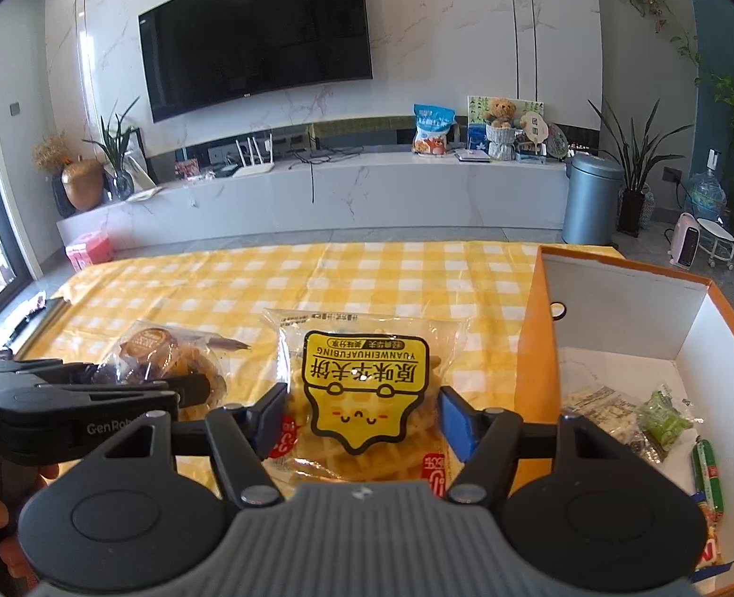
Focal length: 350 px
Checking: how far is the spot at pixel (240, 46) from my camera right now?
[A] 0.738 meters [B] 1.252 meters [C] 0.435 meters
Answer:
[B]
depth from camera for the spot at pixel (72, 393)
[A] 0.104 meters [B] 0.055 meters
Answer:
[A]
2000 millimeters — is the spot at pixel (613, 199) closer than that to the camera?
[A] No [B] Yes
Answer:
[B]
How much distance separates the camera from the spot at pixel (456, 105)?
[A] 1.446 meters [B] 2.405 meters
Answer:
[A]
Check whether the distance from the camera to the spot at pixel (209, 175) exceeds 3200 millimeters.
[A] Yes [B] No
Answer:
[B]
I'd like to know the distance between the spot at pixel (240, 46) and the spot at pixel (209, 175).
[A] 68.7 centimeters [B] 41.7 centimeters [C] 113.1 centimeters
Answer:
[A]
